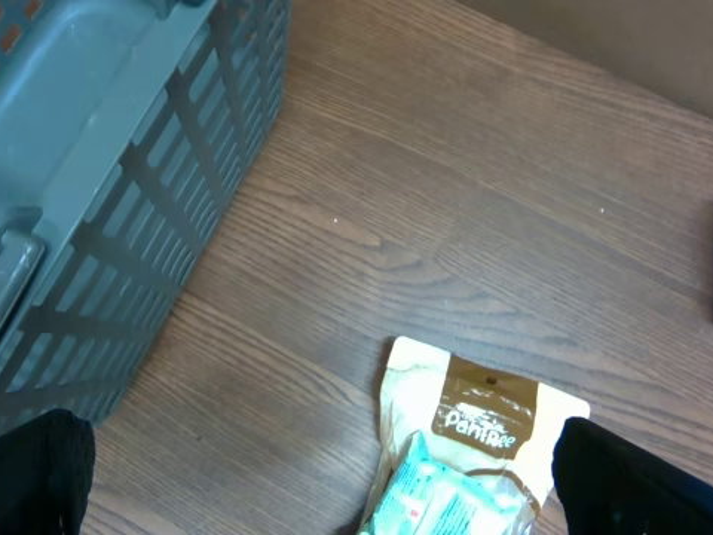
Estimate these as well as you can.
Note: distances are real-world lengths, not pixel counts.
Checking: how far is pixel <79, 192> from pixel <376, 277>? 27.5 centimeters
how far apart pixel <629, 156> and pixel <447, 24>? 21.2 centimeters
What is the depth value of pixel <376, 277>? 41.9 centimeters
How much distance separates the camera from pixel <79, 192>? 17.5 centimeters
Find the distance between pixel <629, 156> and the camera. 46.3 centimeters
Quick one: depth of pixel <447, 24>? 47.9 centimeters
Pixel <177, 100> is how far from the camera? 21.0 centimeters
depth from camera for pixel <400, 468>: 34.8 centimeters
